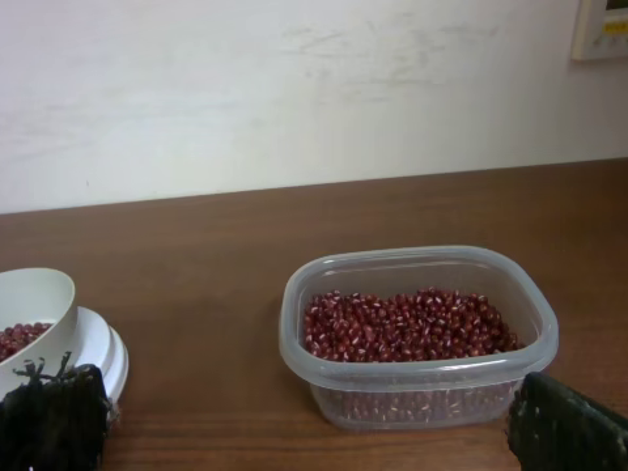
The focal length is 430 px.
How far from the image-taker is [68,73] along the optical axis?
55.4 centimetres

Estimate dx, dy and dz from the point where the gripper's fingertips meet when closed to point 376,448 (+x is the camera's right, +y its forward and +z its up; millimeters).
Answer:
(38, 167, -97)

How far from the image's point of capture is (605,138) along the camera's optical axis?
59.6cm

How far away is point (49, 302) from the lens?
32.4 centimetres

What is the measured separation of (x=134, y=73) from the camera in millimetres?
554

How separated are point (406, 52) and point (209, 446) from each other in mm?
494

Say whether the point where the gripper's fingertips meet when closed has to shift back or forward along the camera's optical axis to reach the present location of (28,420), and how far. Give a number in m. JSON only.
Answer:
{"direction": "back", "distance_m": 0.026}

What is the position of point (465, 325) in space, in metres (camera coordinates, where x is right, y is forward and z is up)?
(0.103, 0.288, -0.061)

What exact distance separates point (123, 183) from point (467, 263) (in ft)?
1.70

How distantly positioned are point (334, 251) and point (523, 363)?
265 mm

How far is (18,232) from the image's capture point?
586 millimetres

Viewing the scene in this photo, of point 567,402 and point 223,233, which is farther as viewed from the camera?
point 223,233

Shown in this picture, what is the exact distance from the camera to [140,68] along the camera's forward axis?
1.806 ft

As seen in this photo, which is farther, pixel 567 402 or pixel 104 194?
pixel 104 194

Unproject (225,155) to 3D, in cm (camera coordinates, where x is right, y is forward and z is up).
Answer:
(-12.6, 60.8, 11.5)

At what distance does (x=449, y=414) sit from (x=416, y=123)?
0.43 m

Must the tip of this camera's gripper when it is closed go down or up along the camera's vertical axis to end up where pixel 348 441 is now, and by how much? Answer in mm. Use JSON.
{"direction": "down", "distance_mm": 96}

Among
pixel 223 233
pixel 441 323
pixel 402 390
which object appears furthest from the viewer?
pixel 223 233

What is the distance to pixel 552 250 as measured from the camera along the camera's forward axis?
1.398 feet

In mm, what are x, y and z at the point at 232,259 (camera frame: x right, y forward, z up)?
(-90, 471, -27)

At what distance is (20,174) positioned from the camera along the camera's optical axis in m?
0.62

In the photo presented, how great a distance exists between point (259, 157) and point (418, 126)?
227 millimetres

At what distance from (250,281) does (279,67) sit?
292 millimetres

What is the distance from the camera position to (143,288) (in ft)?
1.44

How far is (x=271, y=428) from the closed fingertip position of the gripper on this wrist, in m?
0.21

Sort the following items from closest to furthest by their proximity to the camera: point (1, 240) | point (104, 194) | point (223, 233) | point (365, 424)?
1. point (365, 424)
2. point (223, 233)
3. point (1, 240)
4. point (104, 194)

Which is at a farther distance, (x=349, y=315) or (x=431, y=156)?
(x=431, y=156)
